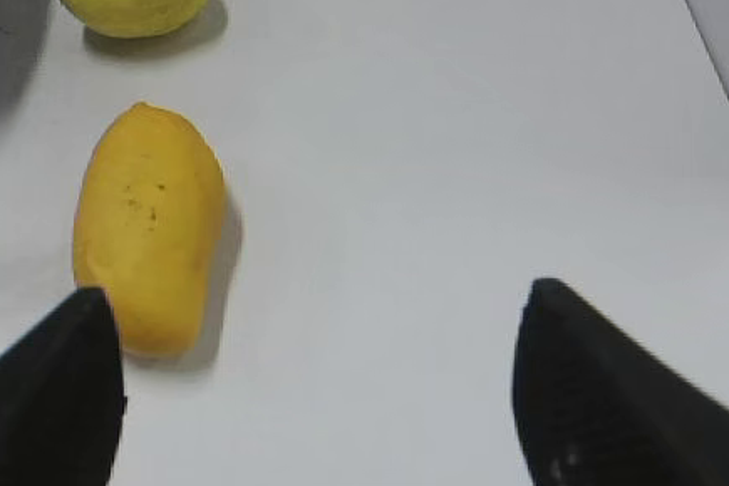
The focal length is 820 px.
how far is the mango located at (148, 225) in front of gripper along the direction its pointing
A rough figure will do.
0.19m
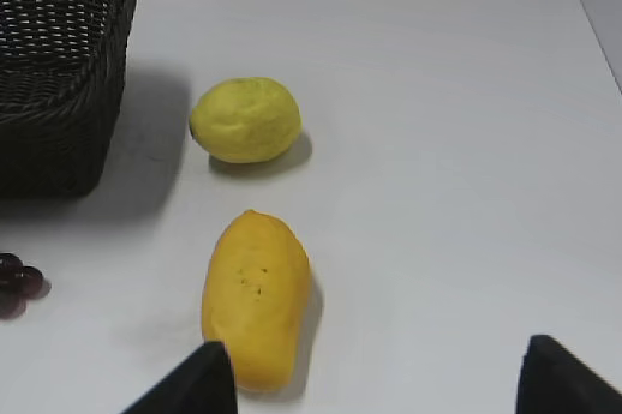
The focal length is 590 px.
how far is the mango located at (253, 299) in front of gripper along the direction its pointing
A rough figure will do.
0.19m
